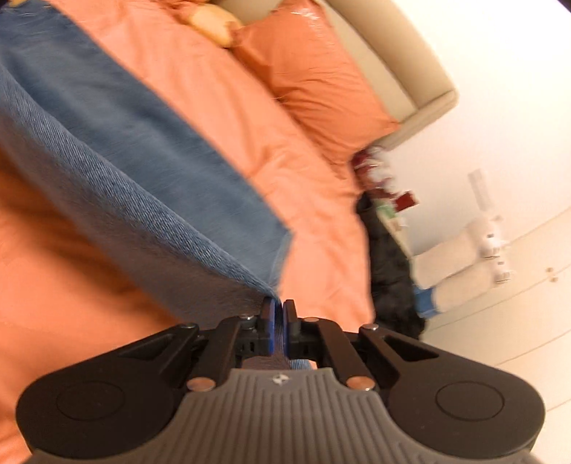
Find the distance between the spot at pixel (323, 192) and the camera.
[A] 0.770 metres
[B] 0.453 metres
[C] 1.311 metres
A
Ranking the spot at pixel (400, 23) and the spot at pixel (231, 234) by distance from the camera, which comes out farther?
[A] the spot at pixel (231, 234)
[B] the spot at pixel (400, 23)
B
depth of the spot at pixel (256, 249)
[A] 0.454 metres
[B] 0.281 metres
A
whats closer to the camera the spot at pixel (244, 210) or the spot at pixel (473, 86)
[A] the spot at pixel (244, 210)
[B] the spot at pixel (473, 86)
A
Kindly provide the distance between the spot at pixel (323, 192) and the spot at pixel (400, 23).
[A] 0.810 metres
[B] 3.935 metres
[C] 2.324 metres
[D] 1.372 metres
A
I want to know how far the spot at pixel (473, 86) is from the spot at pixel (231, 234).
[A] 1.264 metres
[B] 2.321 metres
A
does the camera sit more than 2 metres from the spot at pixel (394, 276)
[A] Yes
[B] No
B
